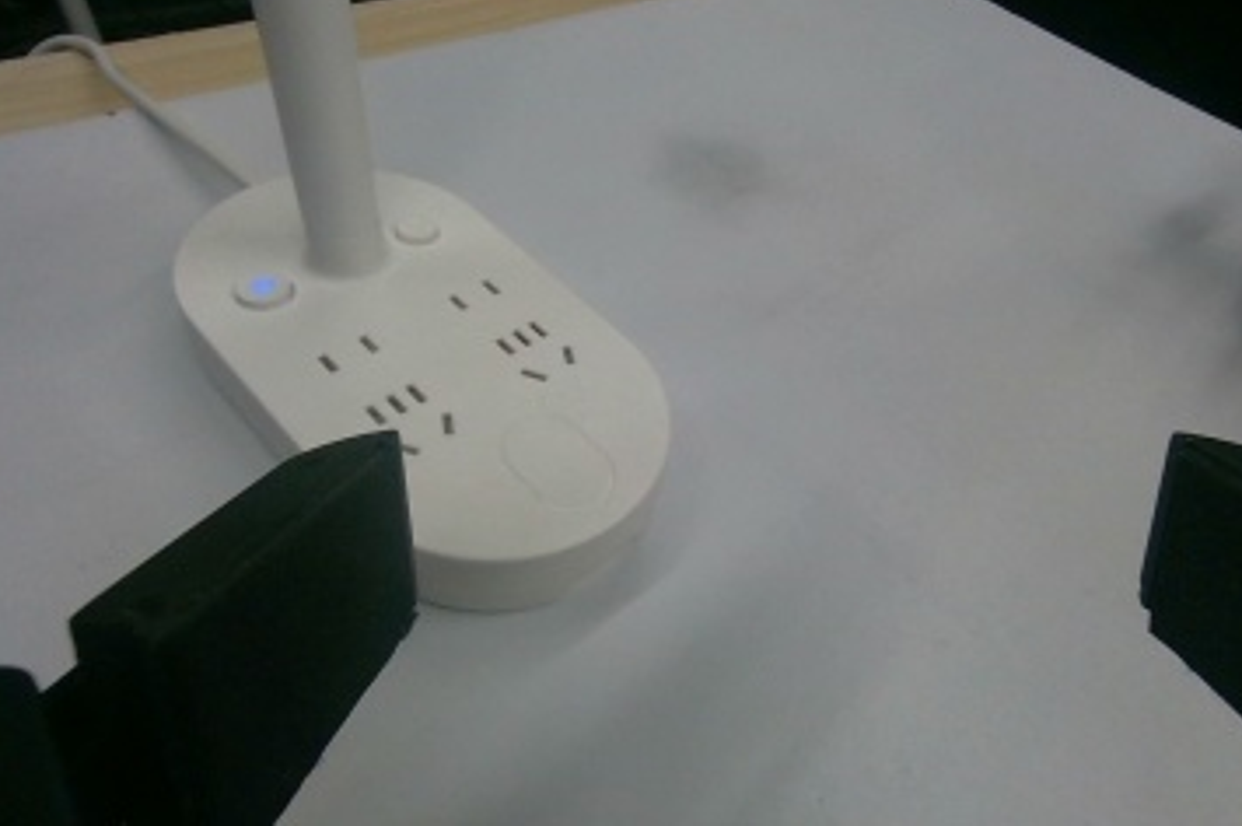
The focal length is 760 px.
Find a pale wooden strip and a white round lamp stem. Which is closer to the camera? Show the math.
Pale wooden strip: at (22, 92), depth ≈ 34.1 cm
White round lamp stem: at (306, 29), depth ≈ 18.1 cm
Comparison: 18.1 < 34.1
Closer: white round lamp stem
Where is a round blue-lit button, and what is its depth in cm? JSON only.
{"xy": [267, 288], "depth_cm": 22.7}
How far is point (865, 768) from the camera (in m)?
0.202
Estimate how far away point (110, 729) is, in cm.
5.4
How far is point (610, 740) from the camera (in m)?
0.193
